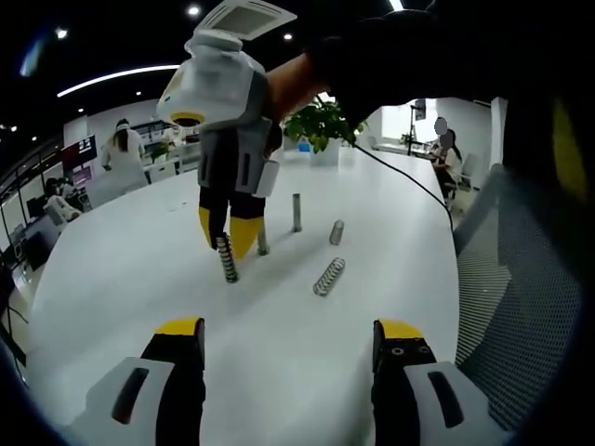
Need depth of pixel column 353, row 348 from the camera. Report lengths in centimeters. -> Roughly 13.2 centimeters from the viewpoint.
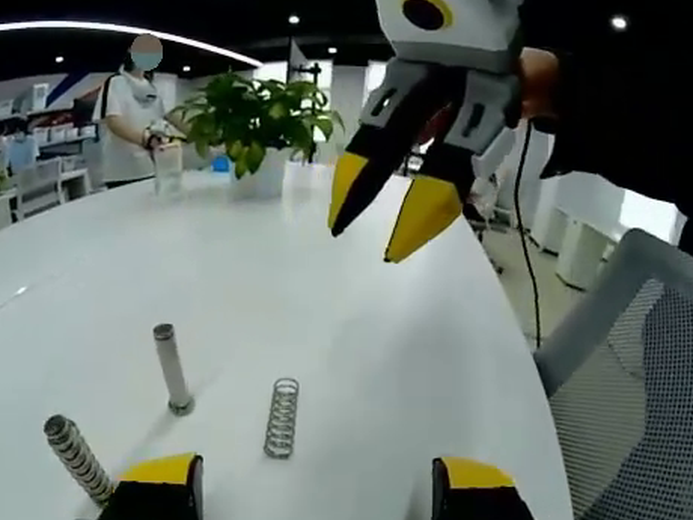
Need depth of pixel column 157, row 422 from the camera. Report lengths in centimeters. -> Roughly 14.3 centimeters from the viewpoint.
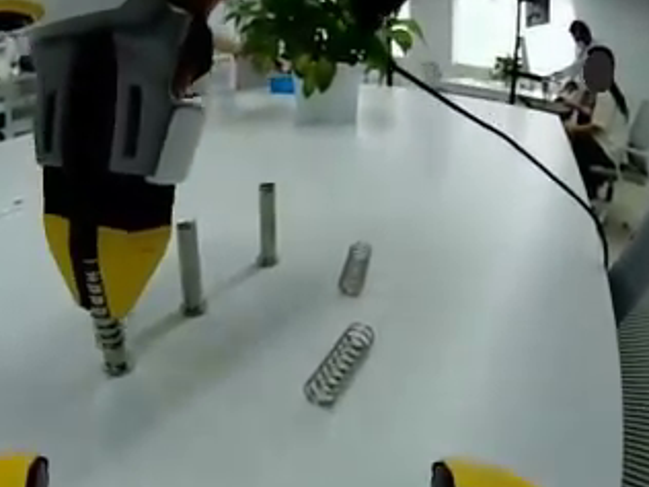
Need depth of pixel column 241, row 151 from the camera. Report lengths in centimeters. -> Roughly 63.8 centimeters from the viewpoint.
